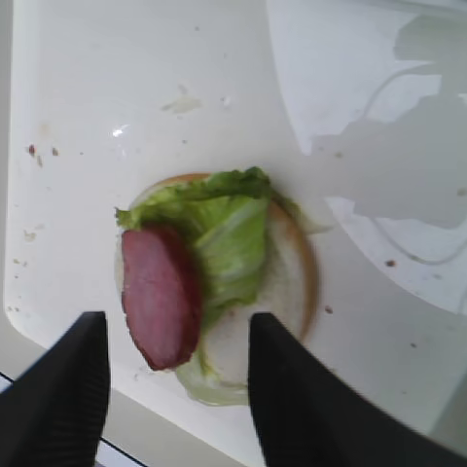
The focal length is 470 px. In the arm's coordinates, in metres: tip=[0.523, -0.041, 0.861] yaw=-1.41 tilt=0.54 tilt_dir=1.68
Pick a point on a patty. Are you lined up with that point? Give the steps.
Patty: at (160, 295)
Spot straight below the gripper: (258, 244)
Offset right in the image ≈ -0.033 m
Offset up in the image ≈ -0.024 m
Image right, in the arm's axes = (cos(yaw), sin(yaw)) = (cos(-1.41), sin(-1.41)) = (0.160, -0.987)
Image up, in the arm's axes = (-sin(yaw), cos(yaw)) = (0.987, 0.160)
Move = offset right × image right + offset up × image up = -0.033 × (0.160, -0.987) + (-0.024) × (0.987, 0.160) = (-0.029, 0.029) m
New position = tip + move = (0.523, -0.041) + (-0.029, 0.029) = (0.494, -0.012) m
Distance to move = √((-0.029)² + 0.029²) = 0.041 m
Lined up (within 0.02 m)? 0.041 ≥ 0.02, so no
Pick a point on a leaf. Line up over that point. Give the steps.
Leaf: at (231, 229)
Spot straight below the gripper: (258, 244)
Offset right in the image ≈ -0.009 m
Offset up in the image ≈ 0.006 m
Image right, in the arm's axes = (cos(yaw), sin(yaw)) = (cos(-1.41), sin(-1.41)) = (0.160, -0.987)
Image up, in the arm's axes = (-sin(yaw), cos(yaw)) = (0.987, 0.160)
Move = offset right × image right + offset up × image up = -0.009 × (0.160, -0.987) + 0.006 × (0.987, 0.160) = (0.004, 0.010) m
New position = tip + move = (0.523, -0.041) + (0.004, 0.010) = (0.527, -0.031) m
Distance to move = √(0.004² + 0.010²) = 0.011 m
Lined up before moving (within 0.02 m)? 0.011 < 0.02, so yes
